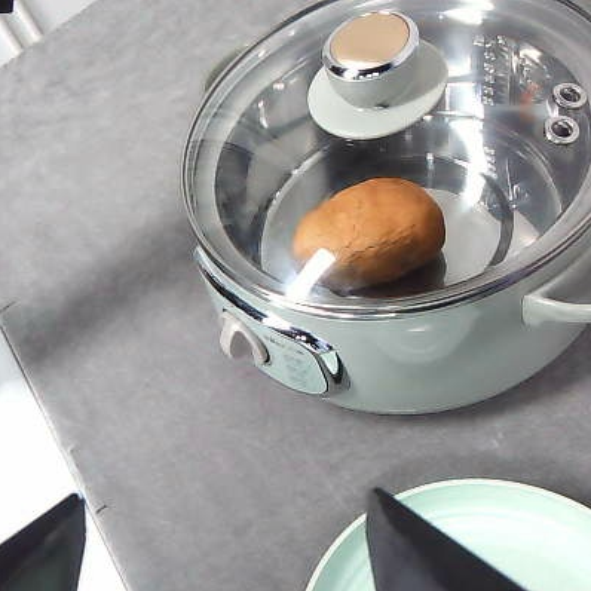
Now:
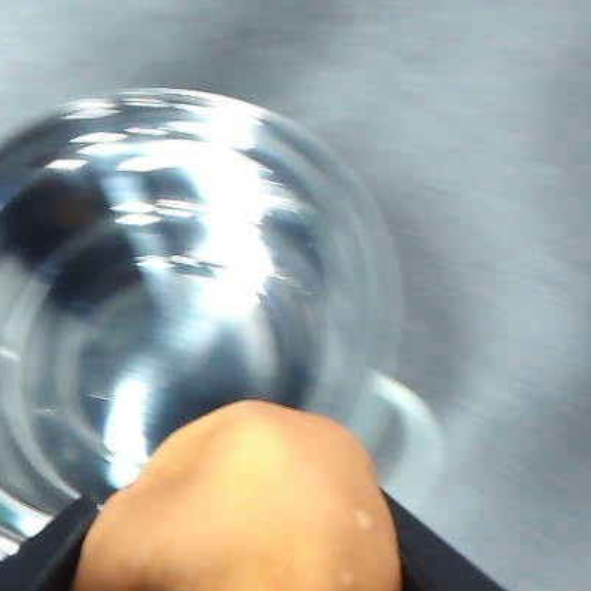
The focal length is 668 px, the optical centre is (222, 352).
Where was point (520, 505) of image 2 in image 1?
out of view
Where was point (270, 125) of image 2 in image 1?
out of view
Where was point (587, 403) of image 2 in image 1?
out of view
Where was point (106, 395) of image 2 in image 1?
hidden
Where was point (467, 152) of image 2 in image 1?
out of view
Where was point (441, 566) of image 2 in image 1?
on the gripper
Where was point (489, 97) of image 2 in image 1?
out of view
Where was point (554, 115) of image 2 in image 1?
out of view
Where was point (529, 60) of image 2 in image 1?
out of view
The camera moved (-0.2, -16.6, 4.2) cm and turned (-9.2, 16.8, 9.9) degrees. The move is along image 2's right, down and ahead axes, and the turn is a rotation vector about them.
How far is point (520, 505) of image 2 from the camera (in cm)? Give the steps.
Same point in image 1: out of view, so can't triangulate
Estimated depth ≈ 39.7 cm
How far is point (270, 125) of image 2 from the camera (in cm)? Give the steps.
Same point in image 1: out of view, so can't triangulate
Estimated depth ≈ 32.2 cm
